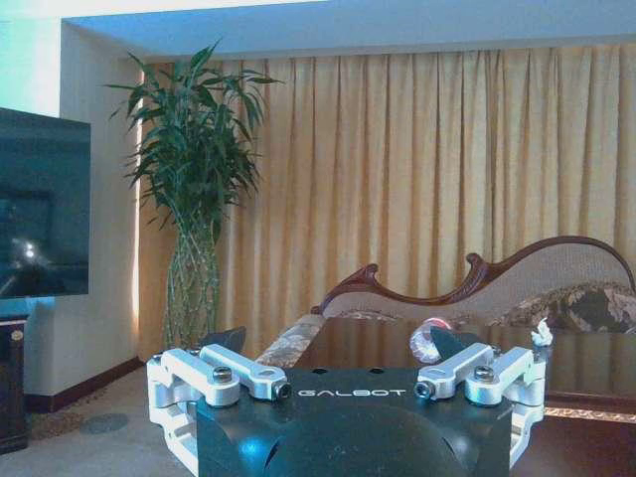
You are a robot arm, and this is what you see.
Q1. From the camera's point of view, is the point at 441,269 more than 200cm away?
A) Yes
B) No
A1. A

